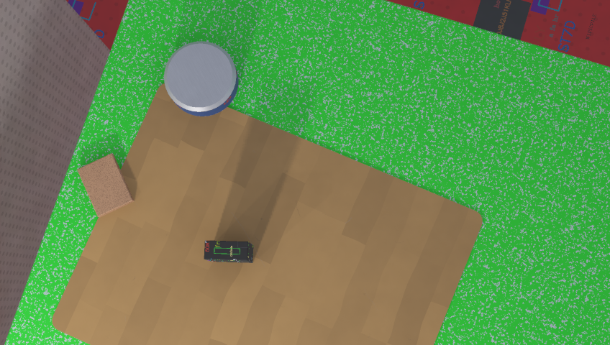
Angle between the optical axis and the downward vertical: 8 deg
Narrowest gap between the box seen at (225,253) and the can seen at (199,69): 153 millimeters
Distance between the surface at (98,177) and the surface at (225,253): 193 millimeters
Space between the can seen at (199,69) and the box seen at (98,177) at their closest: 95 millimeters
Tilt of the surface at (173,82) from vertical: 90 deg
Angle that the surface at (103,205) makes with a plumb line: 90 deg
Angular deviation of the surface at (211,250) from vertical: 90 deg
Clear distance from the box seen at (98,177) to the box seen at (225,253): 107 millimeters
